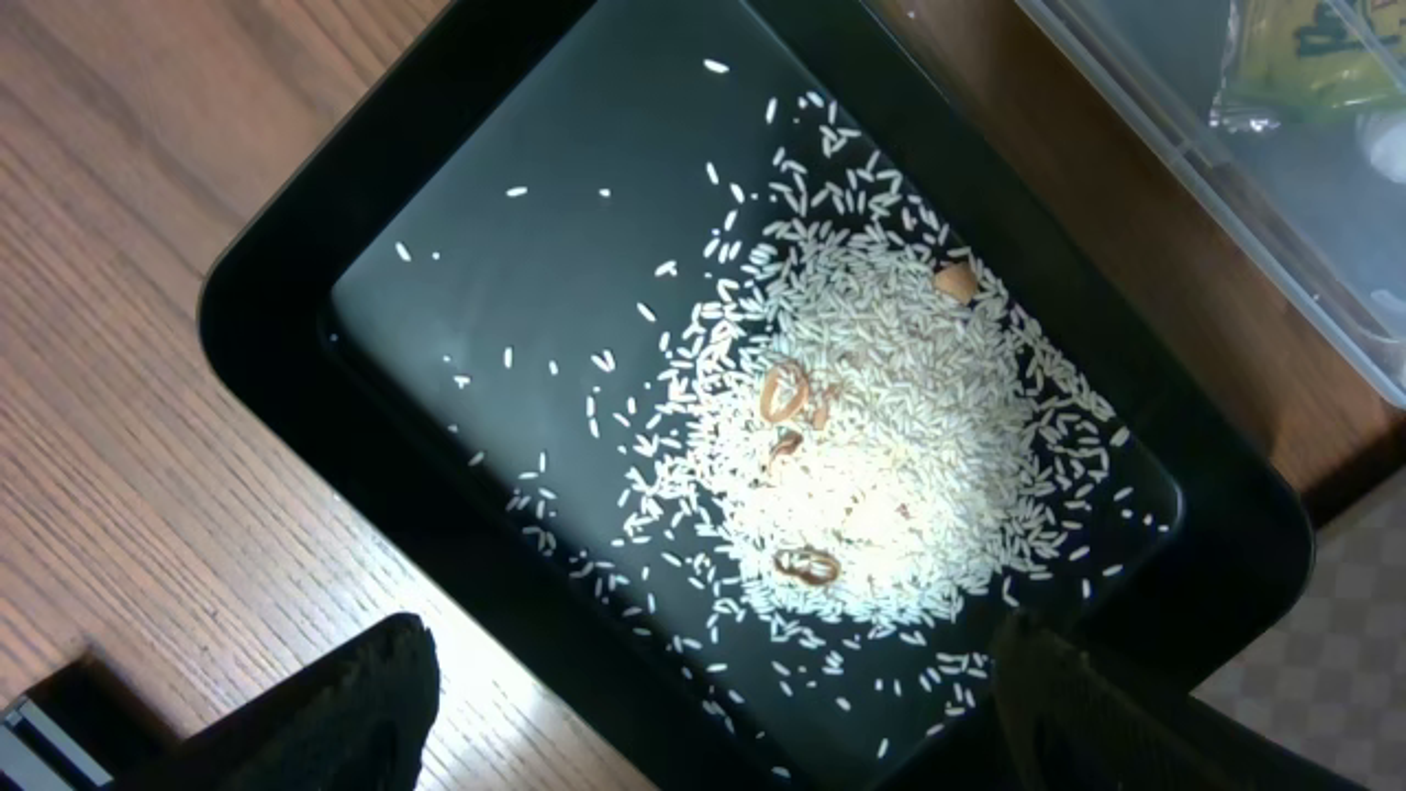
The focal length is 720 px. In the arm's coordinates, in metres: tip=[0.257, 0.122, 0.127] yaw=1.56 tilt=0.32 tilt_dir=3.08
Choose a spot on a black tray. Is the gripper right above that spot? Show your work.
Black tray: at (339, 350)
Going straight down, the gripper lands at: (699, 445)
Gap right in the image ≈ -0.115 m
Gap up in the image ≈ 0.030 m
Image right, in the arm's axes = (cos(yaw), sin(yaw)) = (cos(1.56), sin(1.56)) = (0.011, 1.000)
Image up, in the arm's axes = (-sin(yaw), cos(yaw)) = (-1.000, 0.011)
Move = gap right · image right + gap up · image up = -0.115 · (0.011, 1.000) + 0.030 · (-1.000, 0.011) = (-0.031, -0.115) m
Target = tip + move = (0.257, 0.122) + (-0.031, -0.115) = (0.226, 0.007) m
Length of the move = √((-0.031)² + (-0.115)²) = 0.119 m
Lined up (within 0.02 m)? 0.119 ≥ 0.02, so no
